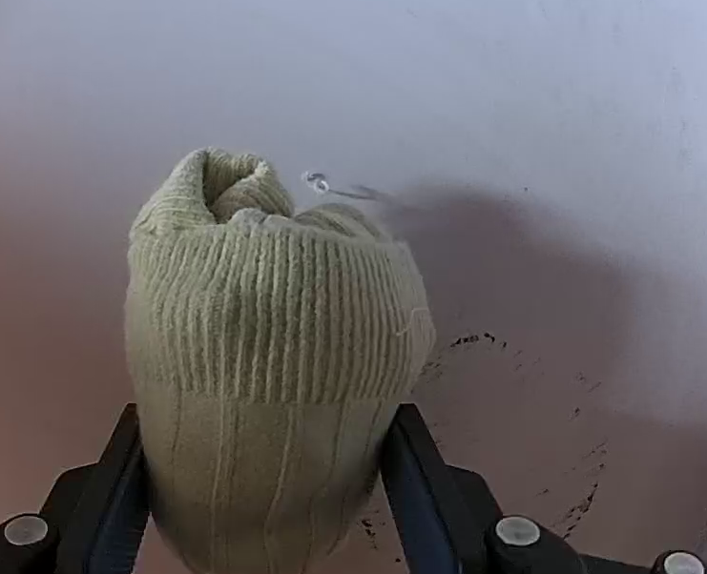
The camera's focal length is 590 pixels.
Operator: Is it the spot at x=259, y=481 or the spot at x=429, y=5 that's closer to the camera?
Robot: The spot at x=259, y=481, by the look of it.
Operator: camera to the spot at x=180, y=40 distance pls
Robot: The spot at x=180, y=40 sits about 5.6 inches away.
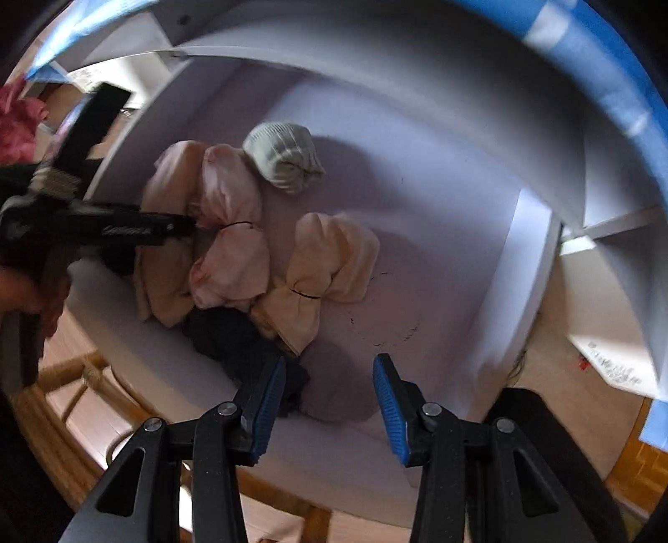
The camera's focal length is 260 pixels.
Operator: Is it the spot at x=261, y=394 or the spot at x=308, y=148 that's closer to the camera?
Robot: The spot at x=261, y=394, by the look of it.
Operator: camera to the spot at x=152, y=184 distance pls
Robot: The spot at x=152, y=184 sits about 7.2 inches away.
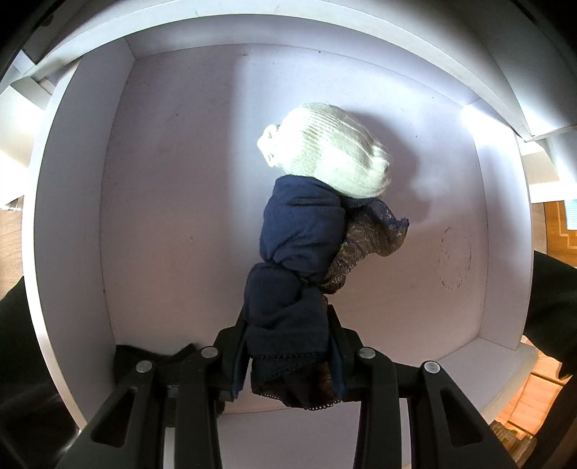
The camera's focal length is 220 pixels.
Operator: Is it the spot at x=290, y=122 or the spot at x=221, y=145 that's closer to the camera?
Robot: The spot at x=290, y=122, by the look of it.
Operator: camera to the spot at x=346, y=103 distance pls
Robot: The spot at x=346, y=103 sits about 6.1 inches away.
